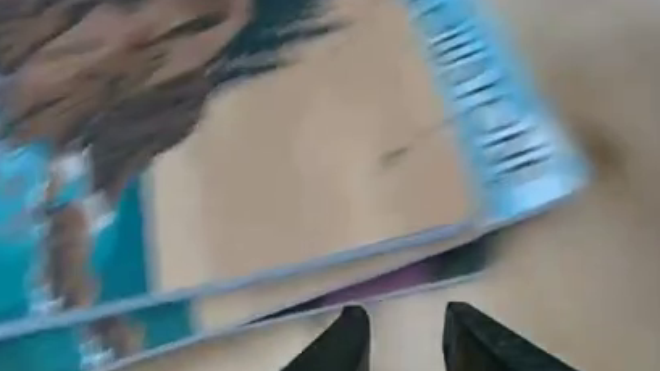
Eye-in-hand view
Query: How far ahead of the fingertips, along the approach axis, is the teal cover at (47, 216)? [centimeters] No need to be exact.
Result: 6 centimeters or so.
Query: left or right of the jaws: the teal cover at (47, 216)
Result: Should be left.
